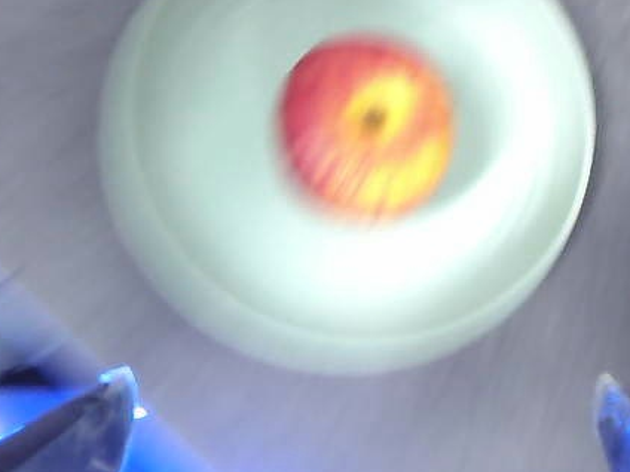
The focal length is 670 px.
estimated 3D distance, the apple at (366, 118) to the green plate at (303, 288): 93 mm
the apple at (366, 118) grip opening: 65 mm
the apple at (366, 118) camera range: 241 mm
